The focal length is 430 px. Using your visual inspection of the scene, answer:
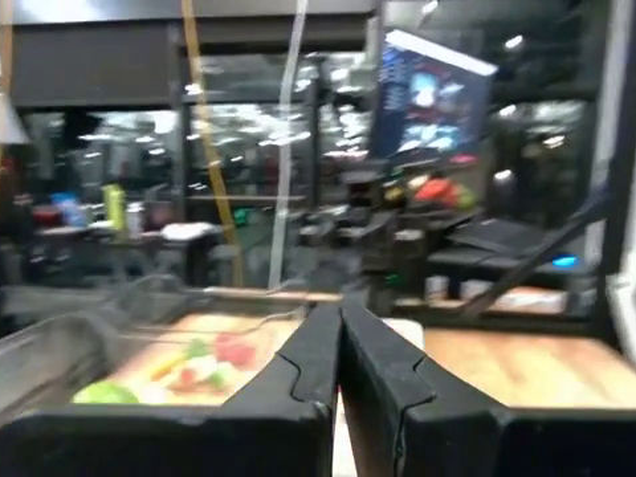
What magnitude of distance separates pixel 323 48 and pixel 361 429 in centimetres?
335.9

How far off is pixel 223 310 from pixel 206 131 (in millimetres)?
2799

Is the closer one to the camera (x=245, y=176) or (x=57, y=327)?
(x=57, y=327)

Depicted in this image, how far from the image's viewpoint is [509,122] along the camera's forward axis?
10.753ft

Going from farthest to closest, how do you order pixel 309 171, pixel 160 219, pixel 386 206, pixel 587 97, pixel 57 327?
pixel 587 97 → pixel 160 219 → pixel 309 171 → pixel 386 206 → pixel 57 327

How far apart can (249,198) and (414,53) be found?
240.0cm

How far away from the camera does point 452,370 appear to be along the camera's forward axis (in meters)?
0.592

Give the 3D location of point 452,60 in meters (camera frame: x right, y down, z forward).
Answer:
(0.415, -0.552, 1.344)

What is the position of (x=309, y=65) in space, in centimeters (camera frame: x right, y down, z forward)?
(-6.7, -127.6, 317.2)

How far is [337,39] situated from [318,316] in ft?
10.908

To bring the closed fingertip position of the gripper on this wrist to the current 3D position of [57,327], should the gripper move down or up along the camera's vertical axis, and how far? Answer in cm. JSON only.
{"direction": "down", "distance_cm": 8.0}

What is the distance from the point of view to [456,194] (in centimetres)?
115.2

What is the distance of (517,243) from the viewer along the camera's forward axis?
3.780ft

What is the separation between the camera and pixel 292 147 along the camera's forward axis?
3.338m

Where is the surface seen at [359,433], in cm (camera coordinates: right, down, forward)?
(0.8, 3.7, 8.1)

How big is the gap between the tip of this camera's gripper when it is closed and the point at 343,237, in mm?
510

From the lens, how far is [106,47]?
10.230 ft

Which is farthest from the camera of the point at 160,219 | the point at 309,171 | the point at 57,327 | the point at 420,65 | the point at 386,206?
the point at 160,219

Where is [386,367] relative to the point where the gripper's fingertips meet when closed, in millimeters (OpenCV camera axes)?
(5, 1, -39)

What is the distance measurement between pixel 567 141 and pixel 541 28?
32.52 inches

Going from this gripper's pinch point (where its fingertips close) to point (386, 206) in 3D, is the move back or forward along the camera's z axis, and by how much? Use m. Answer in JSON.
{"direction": "forward", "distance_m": 0.526}

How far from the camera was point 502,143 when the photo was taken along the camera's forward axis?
3317 millimetres

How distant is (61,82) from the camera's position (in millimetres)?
3188

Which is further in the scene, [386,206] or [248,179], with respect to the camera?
[248,179]

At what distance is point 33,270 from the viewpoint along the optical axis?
11.231ft

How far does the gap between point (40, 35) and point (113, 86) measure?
67.2cm

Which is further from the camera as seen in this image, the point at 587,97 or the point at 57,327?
the point at 587,97
